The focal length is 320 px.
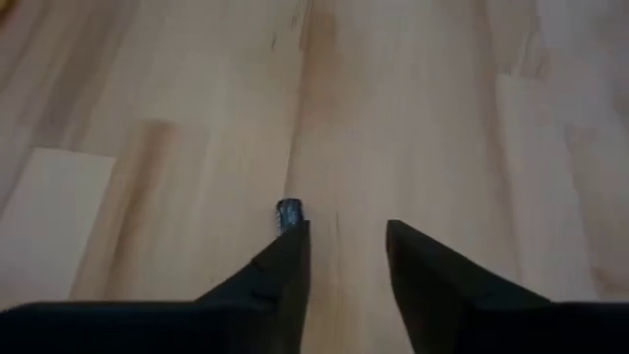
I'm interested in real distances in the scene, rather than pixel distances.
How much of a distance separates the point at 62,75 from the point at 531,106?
1.013 ft

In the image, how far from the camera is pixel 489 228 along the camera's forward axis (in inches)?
7.52

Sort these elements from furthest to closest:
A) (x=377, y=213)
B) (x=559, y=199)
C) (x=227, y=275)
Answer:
(x=559, y=199)
(x=377, y=213)
(x=227, y=275)

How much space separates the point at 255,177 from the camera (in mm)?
182

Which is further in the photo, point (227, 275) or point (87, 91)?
point (87, 91)

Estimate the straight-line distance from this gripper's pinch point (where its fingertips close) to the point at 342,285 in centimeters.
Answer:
7.0

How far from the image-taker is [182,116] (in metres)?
0.189

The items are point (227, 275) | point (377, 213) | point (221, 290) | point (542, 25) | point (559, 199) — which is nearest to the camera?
point (221, 290)

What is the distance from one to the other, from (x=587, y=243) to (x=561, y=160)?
0.184ft

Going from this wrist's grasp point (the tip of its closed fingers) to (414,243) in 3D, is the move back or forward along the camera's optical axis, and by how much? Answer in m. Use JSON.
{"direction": "back", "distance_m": 0.025}

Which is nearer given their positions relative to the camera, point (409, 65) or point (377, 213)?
point (377, 213)

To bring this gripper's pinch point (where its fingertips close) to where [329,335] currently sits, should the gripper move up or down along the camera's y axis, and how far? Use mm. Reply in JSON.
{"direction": "down", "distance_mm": 59}

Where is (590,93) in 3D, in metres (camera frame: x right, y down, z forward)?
(0.208, -0.066, 0.240)

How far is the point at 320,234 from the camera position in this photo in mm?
176

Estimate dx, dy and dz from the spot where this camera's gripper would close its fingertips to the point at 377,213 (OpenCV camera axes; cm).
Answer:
(2.5, 0.1, 7.5)

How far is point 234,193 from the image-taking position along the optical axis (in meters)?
0.178

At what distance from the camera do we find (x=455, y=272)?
0.068 m

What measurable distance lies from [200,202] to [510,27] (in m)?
0.268

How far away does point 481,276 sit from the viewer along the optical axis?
0.066 metres

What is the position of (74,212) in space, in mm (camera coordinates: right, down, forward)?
(-125, 17, 163)

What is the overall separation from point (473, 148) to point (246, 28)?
0.173 m

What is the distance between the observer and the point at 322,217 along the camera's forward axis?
180 mm

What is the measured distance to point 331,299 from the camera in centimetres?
16.6

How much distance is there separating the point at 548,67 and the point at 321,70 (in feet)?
0.586

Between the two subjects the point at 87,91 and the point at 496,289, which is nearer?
the point at 496,289

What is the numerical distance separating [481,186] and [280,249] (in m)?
0.165

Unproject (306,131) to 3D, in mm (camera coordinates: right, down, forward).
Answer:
(-6, -30, 196)
